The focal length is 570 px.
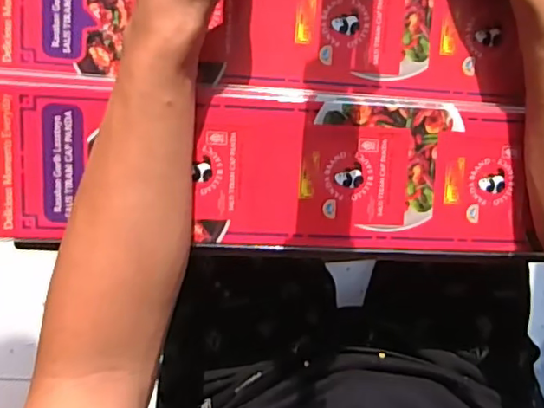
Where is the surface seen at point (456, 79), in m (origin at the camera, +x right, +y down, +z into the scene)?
(0.144, -0.097, 0.422)

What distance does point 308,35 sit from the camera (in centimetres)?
42.0

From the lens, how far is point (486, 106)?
1.364 ft

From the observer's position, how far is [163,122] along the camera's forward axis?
0.367 meters

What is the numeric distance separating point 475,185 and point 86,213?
0.274m

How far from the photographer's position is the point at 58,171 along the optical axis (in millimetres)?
425

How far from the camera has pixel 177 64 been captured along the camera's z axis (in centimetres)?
36.4

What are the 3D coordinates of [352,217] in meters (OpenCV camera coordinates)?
(0.063, 0.009, 0.426)

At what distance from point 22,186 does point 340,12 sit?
0.853 ft

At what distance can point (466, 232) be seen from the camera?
428 millimetres

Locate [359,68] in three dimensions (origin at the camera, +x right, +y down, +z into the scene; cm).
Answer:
(6.8, -10.4, 42.3)

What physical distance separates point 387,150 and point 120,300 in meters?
0.208

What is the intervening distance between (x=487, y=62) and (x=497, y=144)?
0.064 meters

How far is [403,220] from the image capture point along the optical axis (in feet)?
1.395

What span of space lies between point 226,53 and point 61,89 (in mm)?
118

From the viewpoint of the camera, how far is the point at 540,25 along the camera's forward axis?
1.166 feet

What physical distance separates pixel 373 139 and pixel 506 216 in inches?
4.77

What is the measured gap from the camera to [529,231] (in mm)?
424
